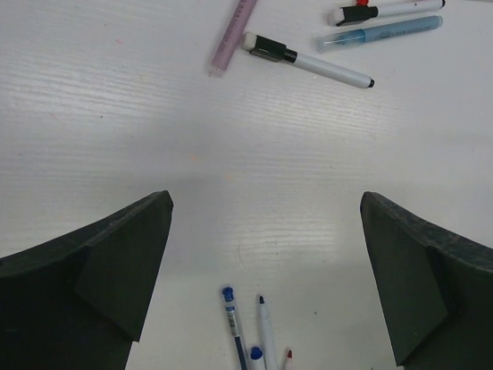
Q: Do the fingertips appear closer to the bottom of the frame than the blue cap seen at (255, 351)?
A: Nope
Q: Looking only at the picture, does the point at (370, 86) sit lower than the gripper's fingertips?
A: Nope
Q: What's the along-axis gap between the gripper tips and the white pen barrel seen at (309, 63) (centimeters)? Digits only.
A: 14.2
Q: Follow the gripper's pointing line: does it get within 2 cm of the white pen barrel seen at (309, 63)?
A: Nope
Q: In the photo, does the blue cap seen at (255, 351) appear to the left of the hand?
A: Yep
